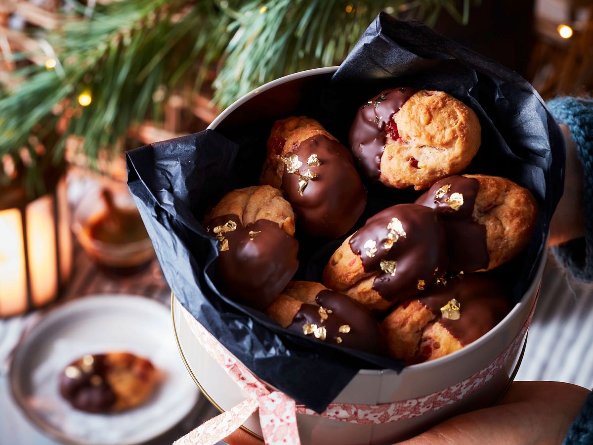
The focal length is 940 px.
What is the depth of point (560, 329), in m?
0.70
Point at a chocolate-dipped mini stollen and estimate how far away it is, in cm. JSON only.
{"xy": [413, 136], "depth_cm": 45.8}
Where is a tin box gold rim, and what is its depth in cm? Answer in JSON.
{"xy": [257, 435], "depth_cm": 46.5}
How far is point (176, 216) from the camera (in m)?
0.42
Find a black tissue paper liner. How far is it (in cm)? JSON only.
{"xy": [360, 78], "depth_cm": 48.4}
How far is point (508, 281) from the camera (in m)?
0.46
